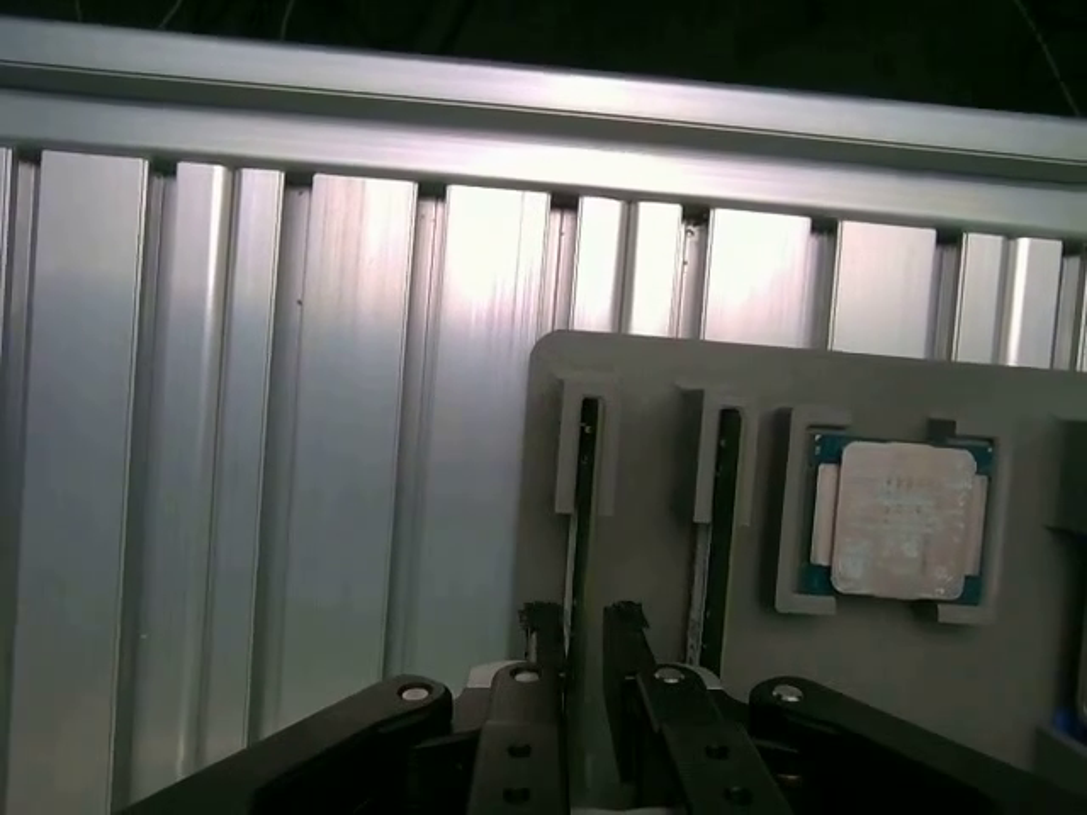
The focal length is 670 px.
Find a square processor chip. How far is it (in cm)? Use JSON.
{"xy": [904, 493], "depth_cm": 18.4}
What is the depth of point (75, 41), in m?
0.195
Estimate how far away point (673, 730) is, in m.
0.089
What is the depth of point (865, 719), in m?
0.093
